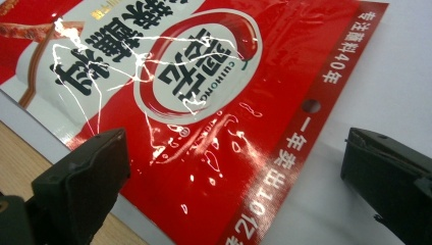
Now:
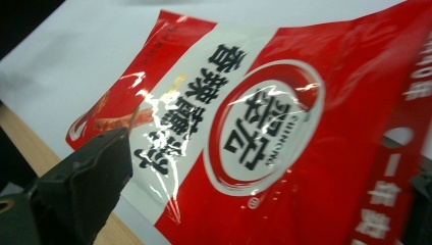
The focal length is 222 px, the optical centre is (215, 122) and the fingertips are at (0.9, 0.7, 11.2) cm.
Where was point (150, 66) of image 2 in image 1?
out of view
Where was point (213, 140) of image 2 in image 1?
[147, 67]
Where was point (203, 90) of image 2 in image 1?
[143, 15]
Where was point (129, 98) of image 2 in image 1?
[49, 6]
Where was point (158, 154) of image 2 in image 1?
[81, 73]
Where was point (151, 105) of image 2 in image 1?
[77, 19]
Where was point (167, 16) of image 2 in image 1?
out of view
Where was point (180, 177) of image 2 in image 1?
[104, 99]
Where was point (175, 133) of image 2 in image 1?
[104, 54]
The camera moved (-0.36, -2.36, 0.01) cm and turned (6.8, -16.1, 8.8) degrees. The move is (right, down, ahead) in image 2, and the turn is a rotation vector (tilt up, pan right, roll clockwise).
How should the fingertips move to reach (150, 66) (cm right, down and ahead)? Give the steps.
Same point in image 1: out of view, so can't triangulate
Depth: about 18.3 cm
Right of the camera = (x - centre x) * depth / focal length = (150 - 215) * 18.3 / 222 = -5.4 cm
Down from the camera = (y - centre y) * depth / focal length = (66 - 122) * 18.3 / 222 = -4.6 cm
From the fingertips = (right, down, depth) - fingertips = (-5.4, -4.6, 18.3) - (0.9, 0.7, 11.2) = (-6.3, -5.3, 7.1) cm
Between the fingers? no
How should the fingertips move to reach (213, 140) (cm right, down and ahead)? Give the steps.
Same point in image 1: (147, 67)
Lens distortion: small
Without the rotation = (147, 67) rotated by (-6.8, 16.1, -8.8) degrees = (207, 102)
Parallax in y = 102 - 140 = -38 px
Pixels from centre = 102 - 122 = -20 px
Depth = (focal length * move down - pixels from centre * move ahead) / parallax = (222 * (-2.36) - (-20) * 0.01) / (-38) = (-523.92 - (-0.2)) / (-38) = -523.72 / (-38) = 13.8 cm
Right of the camera = (x - centre x) * depth / focal length = (213 - 215) * 13.8 / 222 = -0.1 cm
Down from the camera = (y - centre y) * depth / focal length = (140 - 122) * 13.8 / 222 = 1.1 cm
From the fingertips = (right, down, depth) - fingertips = (-0.1, 1.1, 13.8) - (0.9, 0.7, 11.2) = (-1.0, 0.4, 2.6) cm
Between the fingers? no
